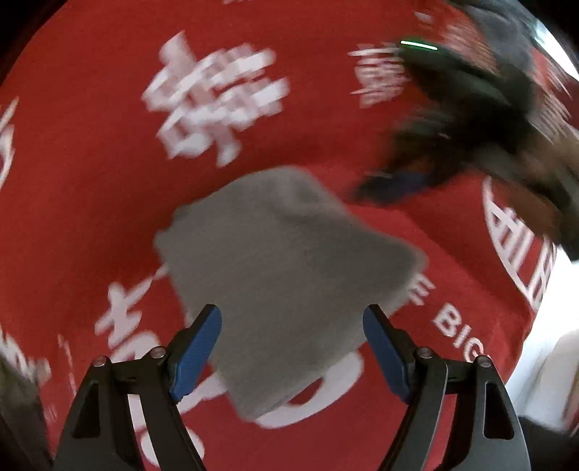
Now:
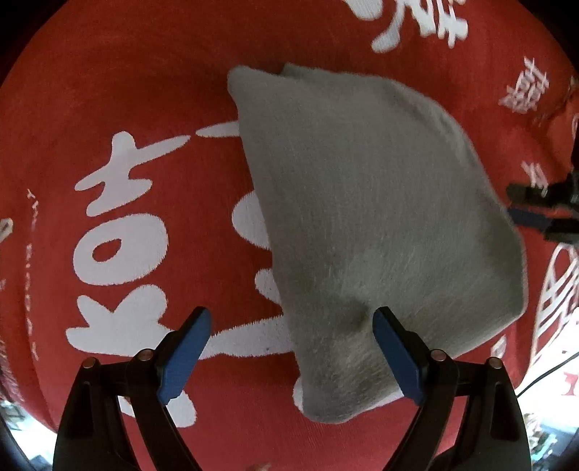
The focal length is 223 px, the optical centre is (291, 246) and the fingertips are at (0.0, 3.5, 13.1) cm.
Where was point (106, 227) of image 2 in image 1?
[123, 350]
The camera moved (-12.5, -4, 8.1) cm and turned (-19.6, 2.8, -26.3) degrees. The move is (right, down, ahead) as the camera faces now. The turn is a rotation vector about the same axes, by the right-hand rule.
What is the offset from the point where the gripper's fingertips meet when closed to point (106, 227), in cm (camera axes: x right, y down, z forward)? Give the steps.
In image 1: (123, 350)
Lens distortion: too large to triangulate
Depth ≈ 16.9 cm
Right of the camera ≈ -18.9 cm
Down from the camera ≈ -2.0 cm
From the fingertips = (right, down, depth) − fingertips = (-18.9, -2.0, 16.9) − (0.0, 3.5, 13.1) = (-18.9, -5.5, 3.8) cm
Is that point where the fingertips would close? no
